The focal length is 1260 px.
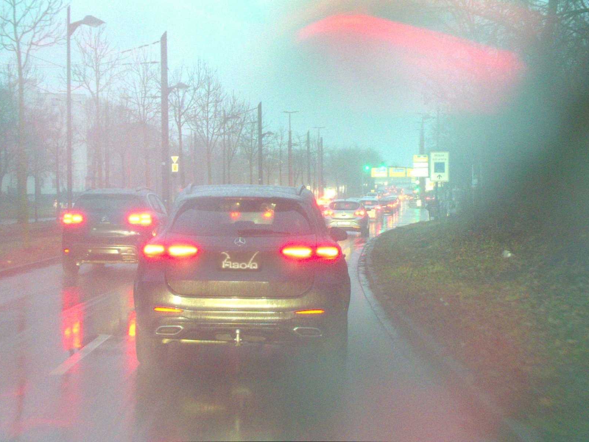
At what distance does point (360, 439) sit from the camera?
9.88 m

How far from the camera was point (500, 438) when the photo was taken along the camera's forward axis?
26.0 ft

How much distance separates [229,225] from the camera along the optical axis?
10.0 meters

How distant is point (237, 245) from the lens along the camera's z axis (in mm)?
10060

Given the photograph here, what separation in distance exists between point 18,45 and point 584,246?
52.2 feet

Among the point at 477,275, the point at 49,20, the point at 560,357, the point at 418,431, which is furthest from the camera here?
the point at 49,20

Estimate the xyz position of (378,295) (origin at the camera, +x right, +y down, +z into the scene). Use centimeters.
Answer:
(67, 59, 996)

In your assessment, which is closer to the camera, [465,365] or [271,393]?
[271,393]

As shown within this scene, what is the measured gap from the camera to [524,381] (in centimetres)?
932

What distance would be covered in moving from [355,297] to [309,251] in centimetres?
51

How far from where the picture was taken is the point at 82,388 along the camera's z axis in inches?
389

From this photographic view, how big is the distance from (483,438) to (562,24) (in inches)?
716

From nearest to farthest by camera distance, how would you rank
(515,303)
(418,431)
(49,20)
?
(418,431) < (515,303) < (49,20)

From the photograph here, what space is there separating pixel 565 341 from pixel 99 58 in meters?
30.3

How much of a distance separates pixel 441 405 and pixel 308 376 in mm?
1070

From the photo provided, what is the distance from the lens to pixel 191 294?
1002 centimetres

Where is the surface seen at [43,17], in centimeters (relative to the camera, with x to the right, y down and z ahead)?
(-601, -483, 3012)

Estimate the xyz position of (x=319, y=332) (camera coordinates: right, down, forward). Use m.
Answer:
(0.20, 0.88, 9.98)

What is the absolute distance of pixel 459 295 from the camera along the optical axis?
16407 millimetres

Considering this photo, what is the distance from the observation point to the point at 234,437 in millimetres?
9943

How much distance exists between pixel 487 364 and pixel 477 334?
2339mm

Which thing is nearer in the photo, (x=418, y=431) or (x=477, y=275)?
(x=418, y=431)

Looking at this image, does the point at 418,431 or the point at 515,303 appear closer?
the point at 418,431
